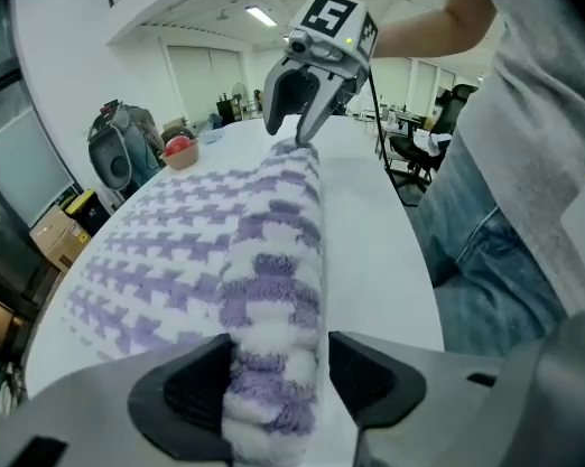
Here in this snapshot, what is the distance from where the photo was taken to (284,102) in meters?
0.212

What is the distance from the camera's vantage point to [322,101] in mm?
187

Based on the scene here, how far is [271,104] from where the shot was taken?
7.93 inches

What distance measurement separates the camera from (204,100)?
4.308 m

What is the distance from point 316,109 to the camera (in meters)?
0.194

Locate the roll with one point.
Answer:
(274, 305)

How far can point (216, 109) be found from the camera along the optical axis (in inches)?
190.48

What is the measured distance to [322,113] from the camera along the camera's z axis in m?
0.199
